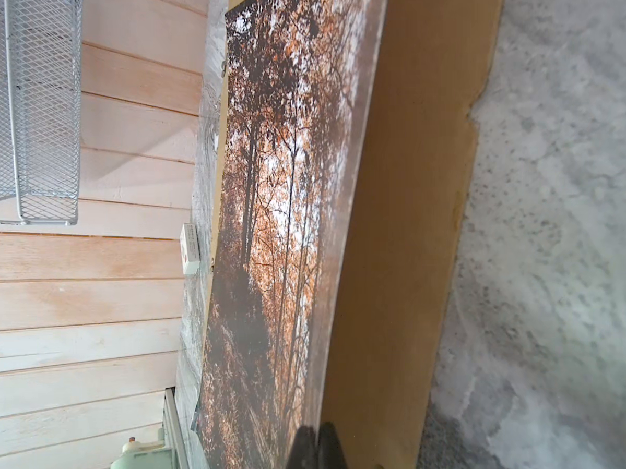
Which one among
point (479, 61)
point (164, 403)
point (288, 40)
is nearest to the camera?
point (479, 61)

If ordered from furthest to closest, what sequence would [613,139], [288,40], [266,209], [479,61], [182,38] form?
[182,38] > [266,209] > [288,40] > [479,61] > [613,139]

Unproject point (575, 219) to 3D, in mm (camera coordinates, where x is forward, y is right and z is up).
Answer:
(88, 66, 3)

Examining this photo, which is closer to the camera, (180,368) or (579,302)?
(579,302)

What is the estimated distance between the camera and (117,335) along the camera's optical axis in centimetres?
57.5

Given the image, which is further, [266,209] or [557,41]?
[266,209]

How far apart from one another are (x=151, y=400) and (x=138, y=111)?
474mm

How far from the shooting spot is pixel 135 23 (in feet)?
1.514

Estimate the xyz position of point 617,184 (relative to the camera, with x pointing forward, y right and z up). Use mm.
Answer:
(81, 71, 11)

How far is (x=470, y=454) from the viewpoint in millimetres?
110

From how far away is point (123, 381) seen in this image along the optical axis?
60.3 cm

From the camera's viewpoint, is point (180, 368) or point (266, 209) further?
point (180, 368)

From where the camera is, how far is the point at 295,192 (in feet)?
0.564

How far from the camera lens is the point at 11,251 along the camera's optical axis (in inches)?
18.73

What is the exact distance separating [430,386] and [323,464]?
0.064 metres

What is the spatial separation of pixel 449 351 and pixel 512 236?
0.140 feet

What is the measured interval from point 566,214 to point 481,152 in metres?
0.031

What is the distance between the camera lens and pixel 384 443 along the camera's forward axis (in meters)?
0.142

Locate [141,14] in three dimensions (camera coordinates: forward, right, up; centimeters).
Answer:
(46.2, -22.2, 26.7)

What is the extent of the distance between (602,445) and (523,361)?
23 mm

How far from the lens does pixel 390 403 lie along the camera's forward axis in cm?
14.0

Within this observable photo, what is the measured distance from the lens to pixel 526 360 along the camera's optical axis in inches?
3.80

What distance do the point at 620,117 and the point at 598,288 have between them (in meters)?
0.038
